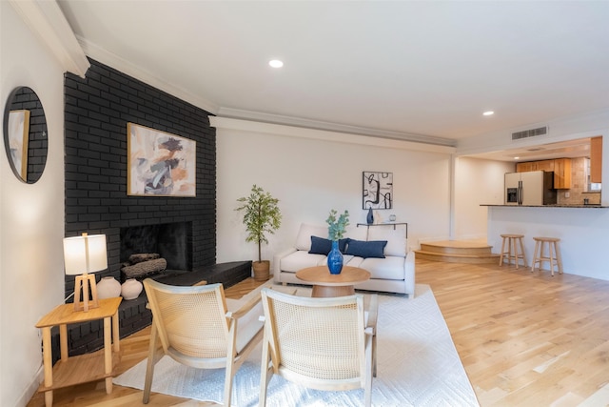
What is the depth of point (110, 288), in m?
2.791
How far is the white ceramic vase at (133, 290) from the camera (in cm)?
311.0
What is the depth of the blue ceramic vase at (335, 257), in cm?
339.1
